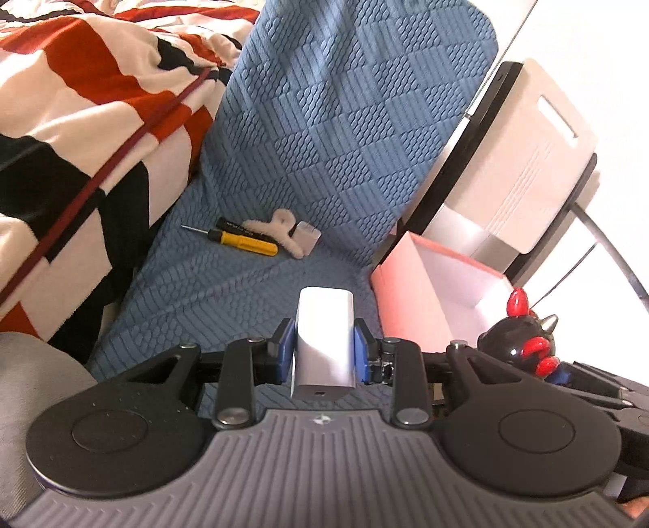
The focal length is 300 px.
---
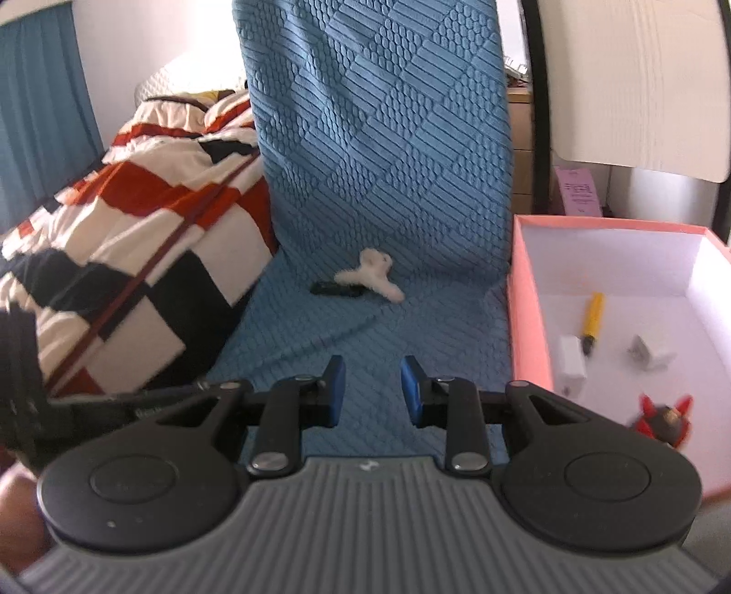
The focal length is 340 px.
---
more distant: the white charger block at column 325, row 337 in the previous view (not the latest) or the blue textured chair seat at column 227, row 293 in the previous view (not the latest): The blue textured chair seat
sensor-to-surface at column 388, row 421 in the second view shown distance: 34 cm
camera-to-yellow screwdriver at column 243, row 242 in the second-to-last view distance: 48 cm
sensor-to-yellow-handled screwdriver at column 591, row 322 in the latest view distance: 34 cm
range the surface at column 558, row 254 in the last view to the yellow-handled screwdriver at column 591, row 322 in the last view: 9 cm
